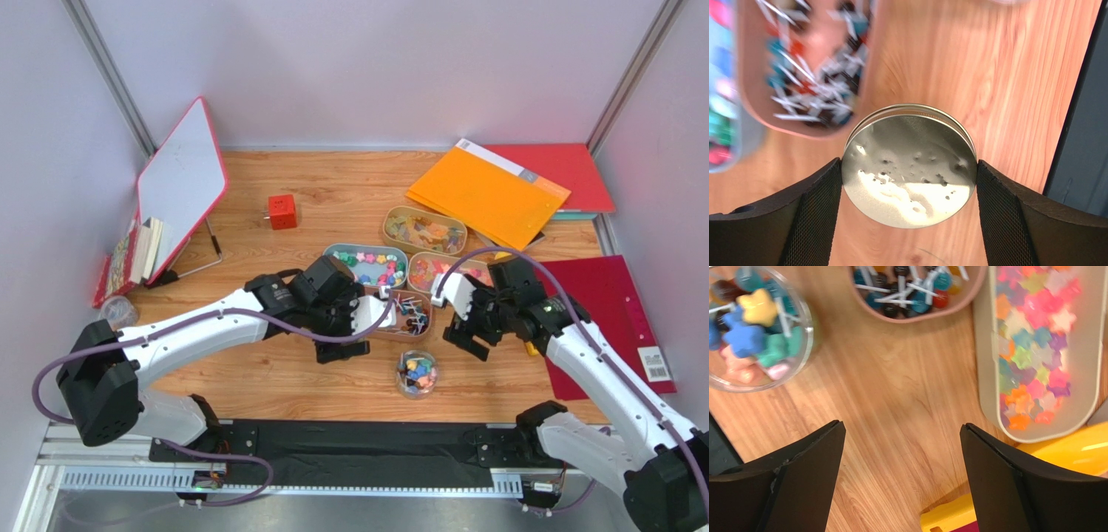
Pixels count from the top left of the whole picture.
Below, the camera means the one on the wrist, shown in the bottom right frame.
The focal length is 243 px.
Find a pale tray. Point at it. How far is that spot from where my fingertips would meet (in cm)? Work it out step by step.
Where the fingertips would meet: pixel (901, 428), depth: about 14.9 cm
Pale tray: pixel (1086, 378), depth: about 23.0 cm
Ahead = object depth - fingertip depth = 23.0 - 14.9 = 8.1 cm
Right of the fingertips: about 17.7 cm
Down from the fingertips: about -3.8 cm
Straight-line distance = sqrt(ahead^2 + right^2 + down^2) = sqrt(8.1^2 + 17.7^2 + (-3.8)^2) = 19.8 cm
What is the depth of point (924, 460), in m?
0.26
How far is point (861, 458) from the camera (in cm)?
25.1
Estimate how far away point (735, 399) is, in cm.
21.6
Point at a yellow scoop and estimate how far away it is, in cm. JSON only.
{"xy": [1083, 446], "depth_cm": 23.4}
